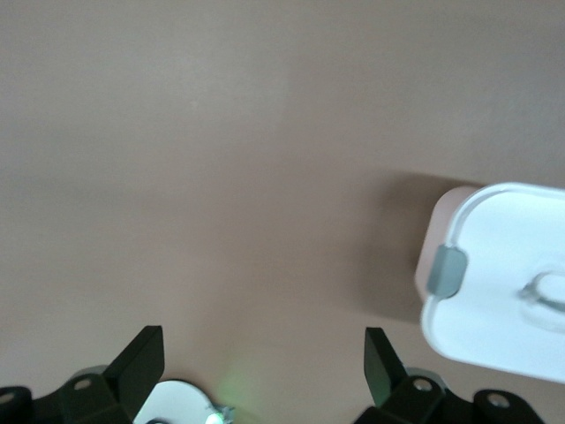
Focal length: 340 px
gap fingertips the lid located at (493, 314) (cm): 38
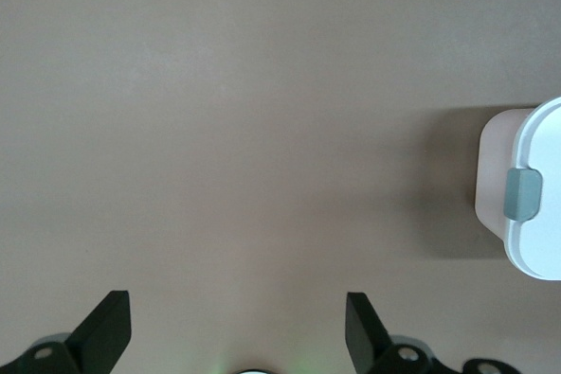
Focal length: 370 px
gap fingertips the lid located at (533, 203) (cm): 44
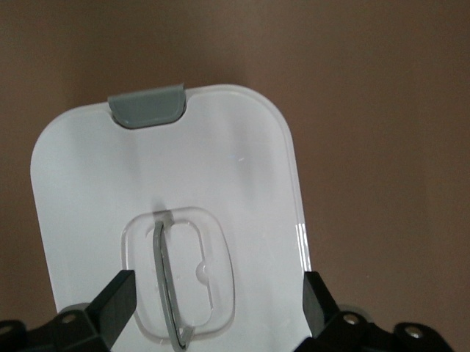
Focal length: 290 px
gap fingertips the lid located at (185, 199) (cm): 10
